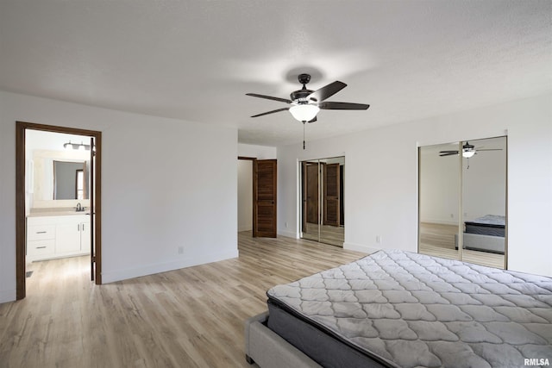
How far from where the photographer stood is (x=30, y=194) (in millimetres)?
4770

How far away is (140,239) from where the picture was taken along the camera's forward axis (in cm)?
383

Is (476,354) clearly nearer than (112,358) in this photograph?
Yes

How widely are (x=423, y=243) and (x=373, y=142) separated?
2.04 m

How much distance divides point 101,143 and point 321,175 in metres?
4.41

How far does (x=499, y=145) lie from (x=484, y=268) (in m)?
2.11

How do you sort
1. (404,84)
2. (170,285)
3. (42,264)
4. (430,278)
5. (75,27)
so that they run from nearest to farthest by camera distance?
1. (75,27)
2. (430,278)
3. (404,84)
4. (170,285)
5. (42,264)

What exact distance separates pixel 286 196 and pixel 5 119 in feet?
17.6

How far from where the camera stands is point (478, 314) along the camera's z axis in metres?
1.54

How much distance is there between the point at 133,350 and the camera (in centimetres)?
208

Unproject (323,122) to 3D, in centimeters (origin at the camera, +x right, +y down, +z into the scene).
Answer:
(85, -108, 443)

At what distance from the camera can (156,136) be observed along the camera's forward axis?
13.1 ft

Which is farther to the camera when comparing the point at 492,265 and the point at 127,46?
the point at 492,265

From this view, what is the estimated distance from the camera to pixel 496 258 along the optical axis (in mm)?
3584

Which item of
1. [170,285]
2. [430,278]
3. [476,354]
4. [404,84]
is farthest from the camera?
[170,285]

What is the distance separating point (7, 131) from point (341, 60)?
12.7 feet

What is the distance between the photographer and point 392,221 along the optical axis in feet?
15.3

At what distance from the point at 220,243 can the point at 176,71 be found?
3105mm

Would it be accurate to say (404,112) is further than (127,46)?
Yes

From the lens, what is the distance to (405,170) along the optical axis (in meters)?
4.47

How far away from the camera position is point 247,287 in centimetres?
335

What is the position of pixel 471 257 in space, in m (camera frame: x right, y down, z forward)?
(3.01, 1.13, 3.87)

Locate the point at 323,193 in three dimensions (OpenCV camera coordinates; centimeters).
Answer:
(116, 23, 606)
